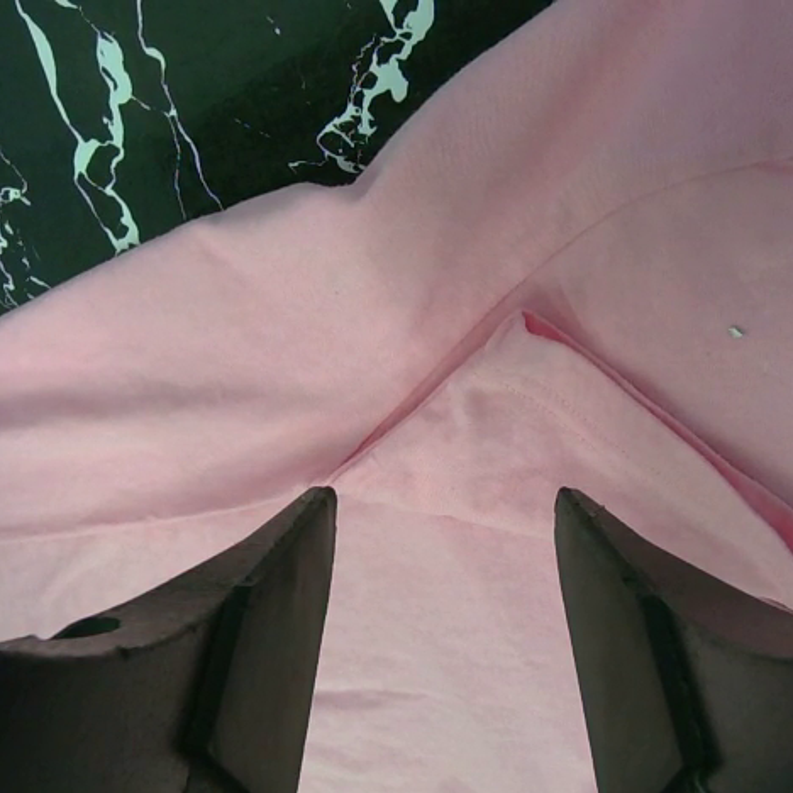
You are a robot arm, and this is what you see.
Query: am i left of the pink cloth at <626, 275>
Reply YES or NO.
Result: YES
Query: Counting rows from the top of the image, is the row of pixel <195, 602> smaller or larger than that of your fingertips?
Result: larger
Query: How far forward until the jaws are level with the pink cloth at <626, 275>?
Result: 67 millimeters
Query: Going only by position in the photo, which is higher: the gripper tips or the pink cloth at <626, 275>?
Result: the pink cloth at <626, 275>
